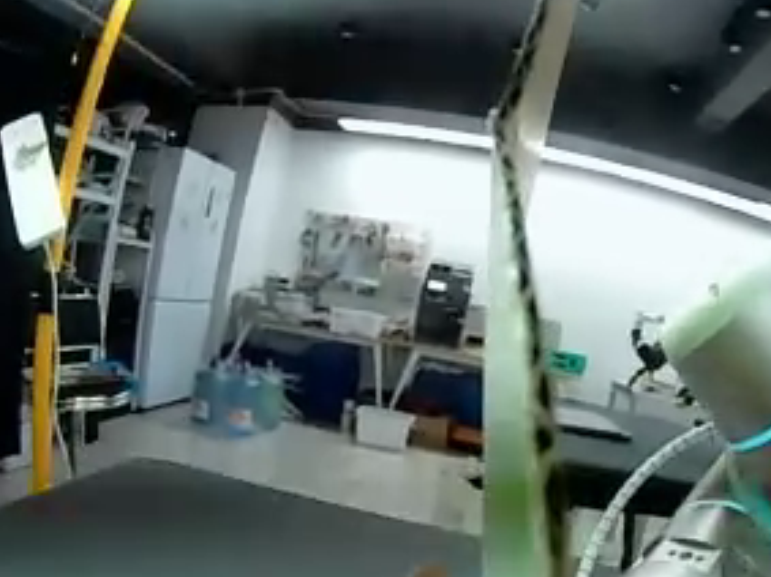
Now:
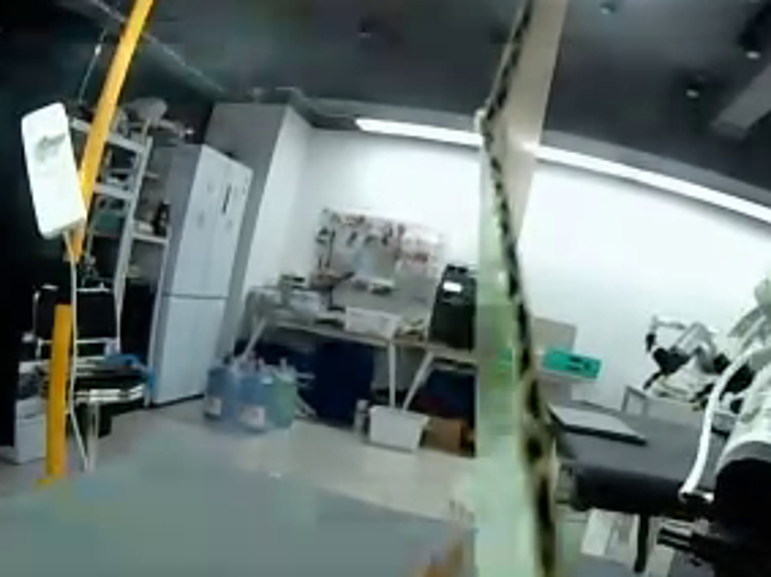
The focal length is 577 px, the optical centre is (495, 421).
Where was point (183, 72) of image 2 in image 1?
[165, 74]
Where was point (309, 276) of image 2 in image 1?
[294, 277]
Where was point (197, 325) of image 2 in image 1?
[183, 328]
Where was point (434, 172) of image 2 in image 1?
[419, 171]
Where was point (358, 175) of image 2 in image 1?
[342, 176]
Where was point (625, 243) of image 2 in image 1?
[609, 239]
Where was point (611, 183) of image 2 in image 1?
[602, 181]
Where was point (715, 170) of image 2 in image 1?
[701, 165]
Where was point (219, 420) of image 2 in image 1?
[206, 423]
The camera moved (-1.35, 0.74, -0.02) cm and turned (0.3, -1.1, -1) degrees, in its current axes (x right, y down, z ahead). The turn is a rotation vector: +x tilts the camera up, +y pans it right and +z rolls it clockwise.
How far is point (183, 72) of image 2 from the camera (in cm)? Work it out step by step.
Same point in image 1: (165, 74)
Lens distortion: too large to triangulate
Depth ≈ 383.4 cm
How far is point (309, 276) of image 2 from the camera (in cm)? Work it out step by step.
Same point in image 1: (294, 277)
Lens distortion: too large to triangulate
Depth ≈ 486.6 cm
